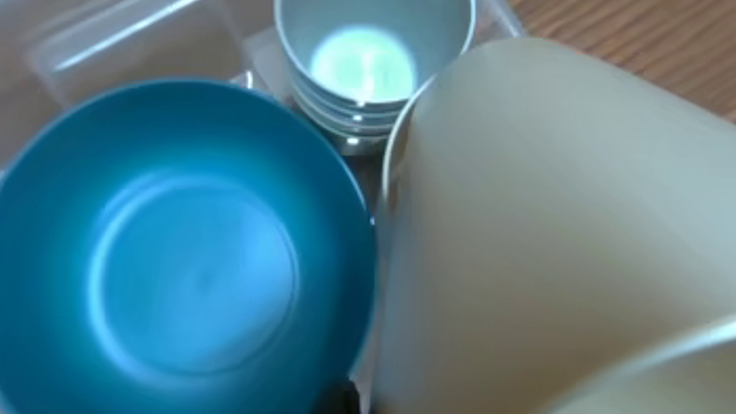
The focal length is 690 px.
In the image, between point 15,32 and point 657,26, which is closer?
point 15,32

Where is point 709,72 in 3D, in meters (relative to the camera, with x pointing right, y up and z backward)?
(0.215, 0.085, -0.420)

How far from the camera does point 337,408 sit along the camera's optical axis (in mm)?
84

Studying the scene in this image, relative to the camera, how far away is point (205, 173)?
354mm

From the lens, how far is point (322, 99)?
275 mm

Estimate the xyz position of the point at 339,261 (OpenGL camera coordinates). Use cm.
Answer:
(-1.3, -2.6, -32.8)

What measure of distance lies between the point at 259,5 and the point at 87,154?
0.363 feet

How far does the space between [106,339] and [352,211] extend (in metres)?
0.14

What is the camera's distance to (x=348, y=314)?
0.32m

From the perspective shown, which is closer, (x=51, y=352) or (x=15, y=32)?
(x=15, y=32)

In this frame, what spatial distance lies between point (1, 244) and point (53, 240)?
0.03m

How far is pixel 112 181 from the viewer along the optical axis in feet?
1.11

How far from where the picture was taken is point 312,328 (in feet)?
1.11

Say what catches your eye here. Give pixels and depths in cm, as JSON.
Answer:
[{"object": "blue bowl", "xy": [177, 280], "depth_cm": 35.1}, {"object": "pale stacked cup", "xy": [375, 7], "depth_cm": 30.4}]

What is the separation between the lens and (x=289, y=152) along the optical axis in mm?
326

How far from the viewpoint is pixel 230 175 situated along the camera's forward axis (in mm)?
355

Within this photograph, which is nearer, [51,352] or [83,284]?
[51,352]

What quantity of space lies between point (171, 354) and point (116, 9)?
16.8 cm
